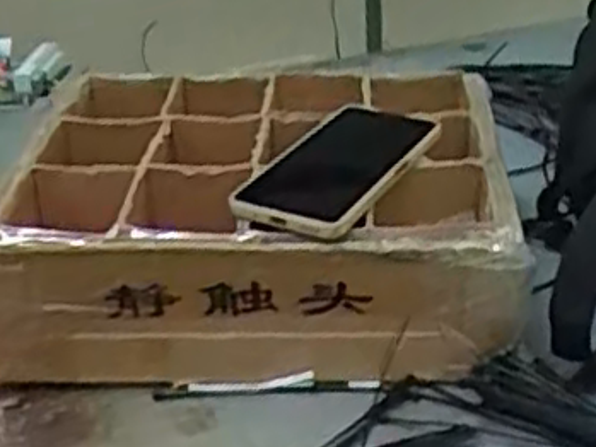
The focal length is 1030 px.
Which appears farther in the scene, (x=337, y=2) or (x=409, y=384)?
(x=337, y=2)

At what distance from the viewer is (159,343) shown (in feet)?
2.102

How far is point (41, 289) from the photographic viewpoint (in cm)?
62.0

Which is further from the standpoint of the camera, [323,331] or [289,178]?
[289,178]

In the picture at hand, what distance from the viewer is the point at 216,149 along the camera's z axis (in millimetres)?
771

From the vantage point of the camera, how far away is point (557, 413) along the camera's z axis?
1.958 ft

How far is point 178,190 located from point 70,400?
0.523 feet

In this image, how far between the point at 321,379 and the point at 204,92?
0.957 ft

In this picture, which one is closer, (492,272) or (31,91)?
(492,272)

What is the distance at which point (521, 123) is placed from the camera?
1.002 metres

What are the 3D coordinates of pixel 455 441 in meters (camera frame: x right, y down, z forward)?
(0.092, 0.127, 0.603)

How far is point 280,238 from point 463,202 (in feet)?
0.497

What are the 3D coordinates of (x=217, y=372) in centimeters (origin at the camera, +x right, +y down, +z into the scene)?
(-5.0, 9.2, 64.5)

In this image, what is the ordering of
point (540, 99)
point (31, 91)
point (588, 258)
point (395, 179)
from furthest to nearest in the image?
1. point (31, 91)
2. point (540, 99)
3. point (395, 179)
4. point (588, 258)

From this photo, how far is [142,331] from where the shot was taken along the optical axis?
636 millimetres

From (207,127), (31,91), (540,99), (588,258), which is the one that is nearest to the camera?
(588,258)

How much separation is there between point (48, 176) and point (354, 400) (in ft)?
0.837

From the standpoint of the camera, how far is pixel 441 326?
629mm

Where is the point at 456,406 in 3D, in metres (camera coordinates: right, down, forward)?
(0.097, 0.112, 0.629)

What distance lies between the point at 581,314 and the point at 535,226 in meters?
0.189

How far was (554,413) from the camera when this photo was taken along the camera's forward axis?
59.7cm

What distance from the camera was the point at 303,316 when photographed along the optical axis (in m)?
0.633

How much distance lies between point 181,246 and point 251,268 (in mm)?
43
